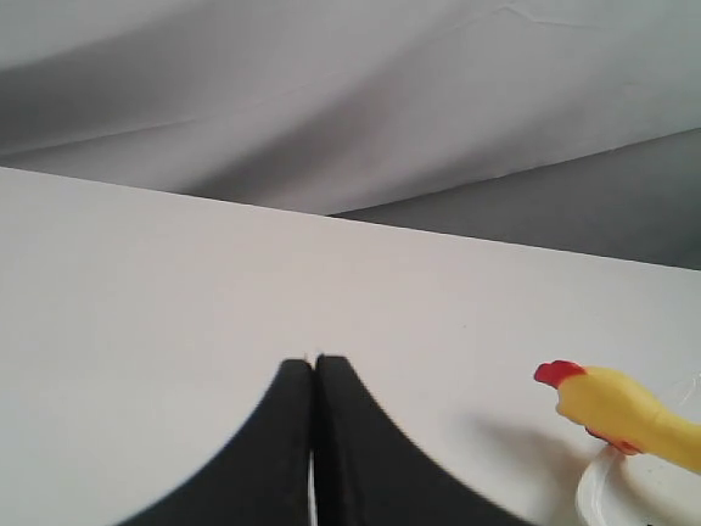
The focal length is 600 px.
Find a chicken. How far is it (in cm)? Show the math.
Location: (618, 410)
Edges: (606, 440), (641, 384)
Span in pixels = sqrt((641 - 606)**2 + (440 - 384)**2) = 66 px
True span ~ 4.1 cm
Distance = focal length * true span / span in pixels = 600 * 4.1 / 66 = 37.3 cm
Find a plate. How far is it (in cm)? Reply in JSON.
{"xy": [637, 502], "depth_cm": 36.2}
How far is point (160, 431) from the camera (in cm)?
37.4
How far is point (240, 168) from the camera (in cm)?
80.3
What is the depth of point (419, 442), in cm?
39.0
